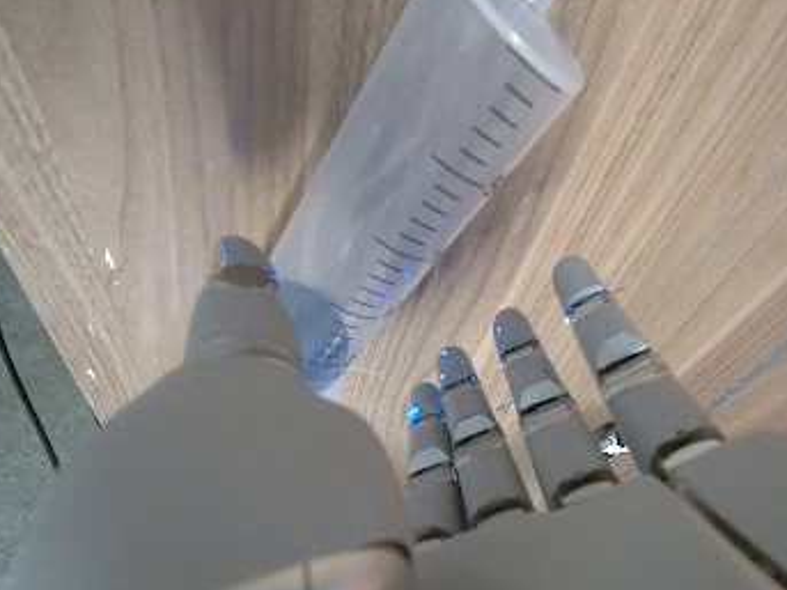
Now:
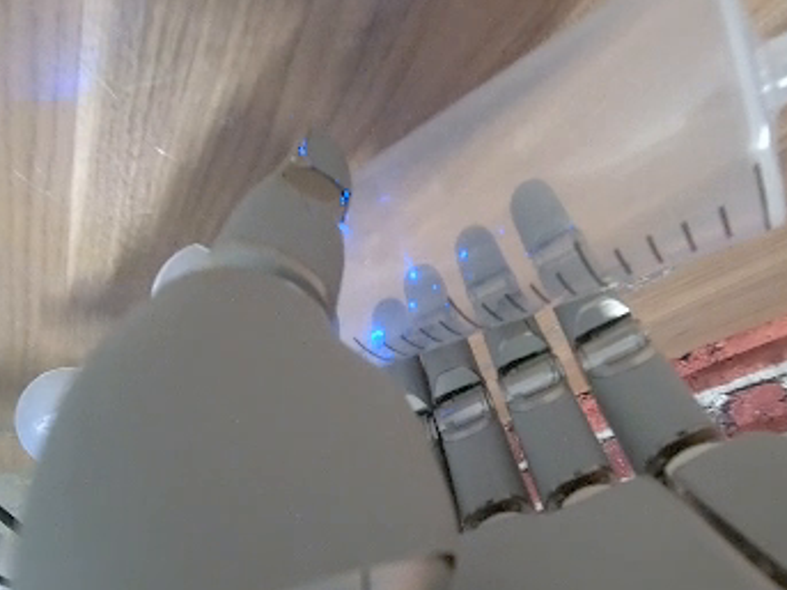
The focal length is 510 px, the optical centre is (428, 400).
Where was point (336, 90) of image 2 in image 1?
hidden
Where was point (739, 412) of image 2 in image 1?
out of view
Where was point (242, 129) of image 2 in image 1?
hidden
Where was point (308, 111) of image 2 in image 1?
hidden
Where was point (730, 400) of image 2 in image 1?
out of view
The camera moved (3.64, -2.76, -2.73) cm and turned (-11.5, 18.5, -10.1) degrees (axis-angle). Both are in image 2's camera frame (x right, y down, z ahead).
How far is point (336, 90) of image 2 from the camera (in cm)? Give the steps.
Same point in image 1: hidden, so can't triangulate
Depth ~ 18.3 cm
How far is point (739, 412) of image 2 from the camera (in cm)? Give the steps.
Same point in image 1: out of view, so can't triangulate
Depth ~ 60.9 cm
